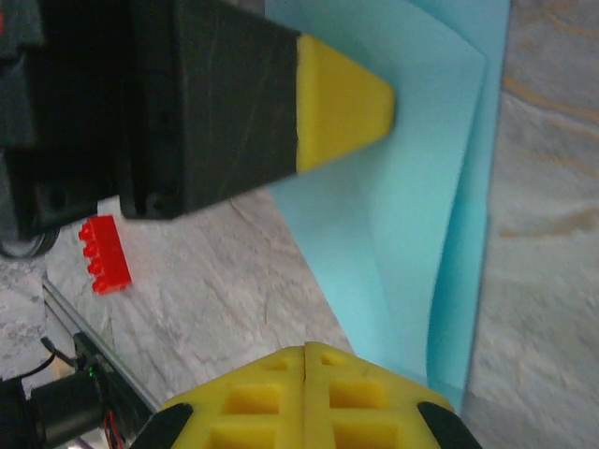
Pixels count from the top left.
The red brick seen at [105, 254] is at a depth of 31 cm.
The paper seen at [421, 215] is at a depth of 12 cm.
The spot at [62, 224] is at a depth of 10 cm.
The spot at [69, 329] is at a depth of 52 cm.
